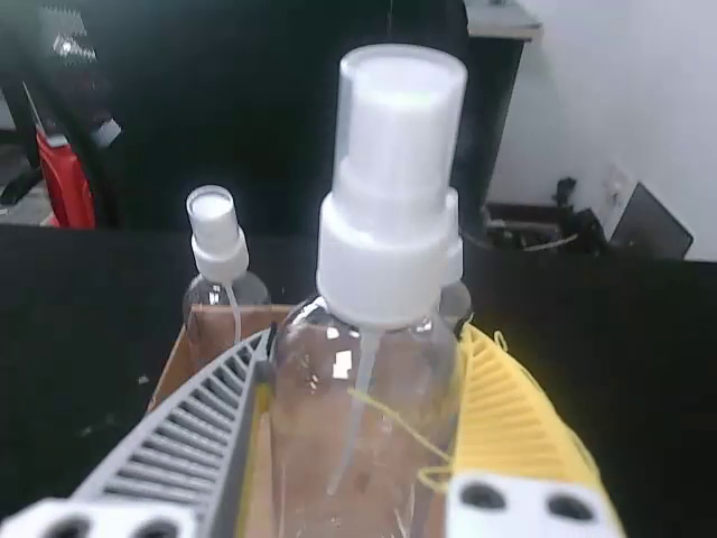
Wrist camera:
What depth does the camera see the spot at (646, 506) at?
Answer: 257 mm
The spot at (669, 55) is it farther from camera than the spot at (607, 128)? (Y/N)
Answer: N
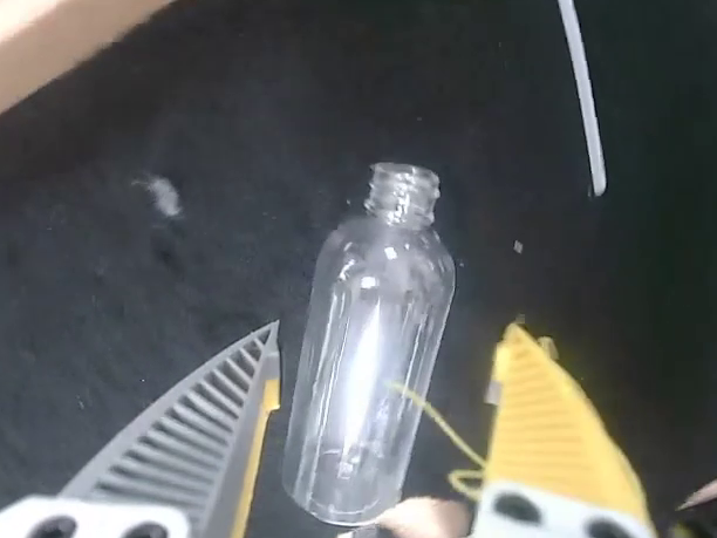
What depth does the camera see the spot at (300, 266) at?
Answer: 181 mm
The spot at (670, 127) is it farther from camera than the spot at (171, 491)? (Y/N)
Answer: Y
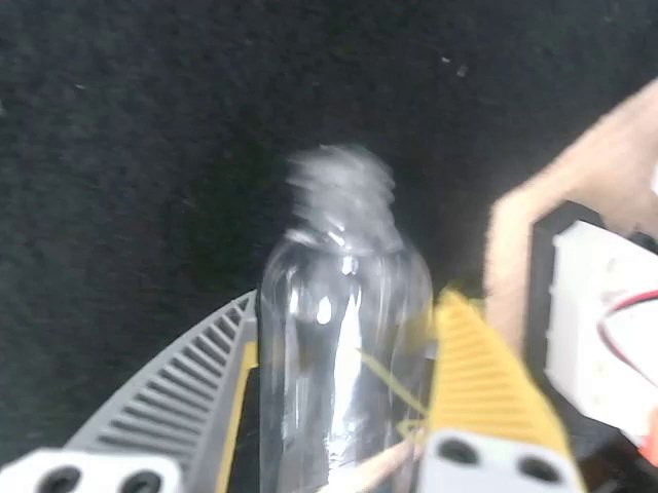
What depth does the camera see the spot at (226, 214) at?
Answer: 130 mm
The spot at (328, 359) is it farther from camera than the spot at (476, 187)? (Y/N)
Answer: N
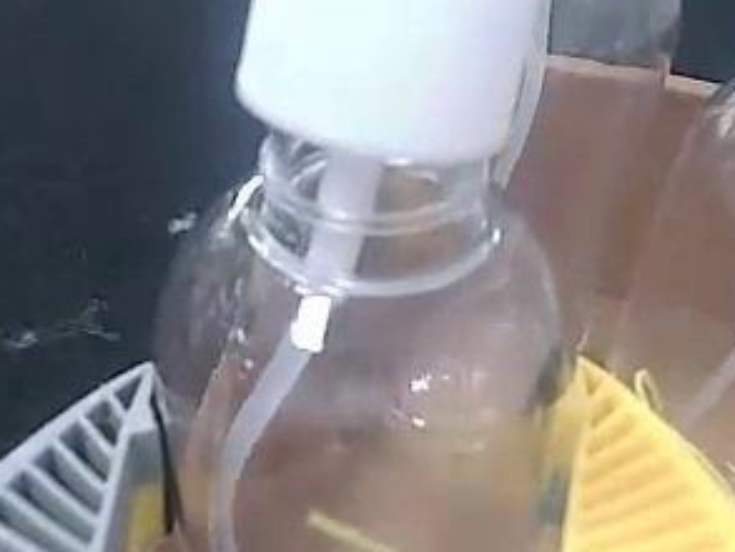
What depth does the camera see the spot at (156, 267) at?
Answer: 239 mm
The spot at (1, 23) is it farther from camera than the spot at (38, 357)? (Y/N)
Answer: Y
